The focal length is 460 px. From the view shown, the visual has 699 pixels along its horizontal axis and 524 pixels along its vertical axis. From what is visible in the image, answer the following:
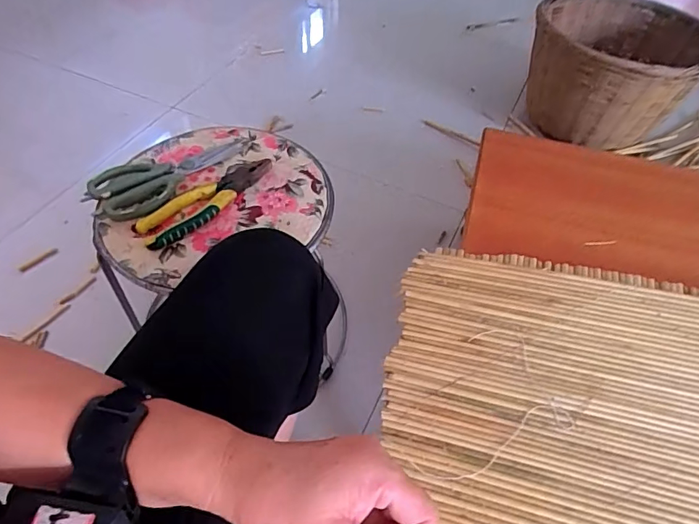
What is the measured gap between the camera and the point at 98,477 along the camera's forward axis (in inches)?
10.36

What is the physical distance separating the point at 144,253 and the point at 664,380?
0.595 metres

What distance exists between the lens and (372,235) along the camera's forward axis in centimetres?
99.1

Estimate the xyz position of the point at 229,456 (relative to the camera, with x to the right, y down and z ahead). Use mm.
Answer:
(-65, 105, 251)

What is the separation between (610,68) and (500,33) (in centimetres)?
63.4

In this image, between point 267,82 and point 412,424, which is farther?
point 267,82

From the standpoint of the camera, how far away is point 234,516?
0.240 metres

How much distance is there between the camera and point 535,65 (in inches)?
45.74

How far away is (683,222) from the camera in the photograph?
2.259 ft

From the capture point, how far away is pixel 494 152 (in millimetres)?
789

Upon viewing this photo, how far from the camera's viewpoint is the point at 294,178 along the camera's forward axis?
2.046ft

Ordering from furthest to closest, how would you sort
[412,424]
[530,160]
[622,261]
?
[530,160]
[622,261]
[412,424]

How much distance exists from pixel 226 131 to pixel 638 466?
0.647 meters

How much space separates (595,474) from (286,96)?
1617mm

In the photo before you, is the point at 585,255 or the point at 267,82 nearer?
the point at 585,255

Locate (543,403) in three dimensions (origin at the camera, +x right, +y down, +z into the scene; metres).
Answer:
(0.206, 0.150, 0.496)

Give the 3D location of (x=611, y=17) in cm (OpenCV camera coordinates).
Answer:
(68.5, -63.8, 121.5)

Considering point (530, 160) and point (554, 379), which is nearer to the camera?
point (554, 379)

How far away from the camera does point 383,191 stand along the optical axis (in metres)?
1.048

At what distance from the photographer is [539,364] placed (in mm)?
523

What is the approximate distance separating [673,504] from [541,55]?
3.286 feet

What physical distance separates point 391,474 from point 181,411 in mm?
130

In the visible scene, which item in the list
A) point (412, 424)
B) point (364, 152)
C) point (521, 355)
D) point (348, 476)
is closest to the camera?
point (348, 476)
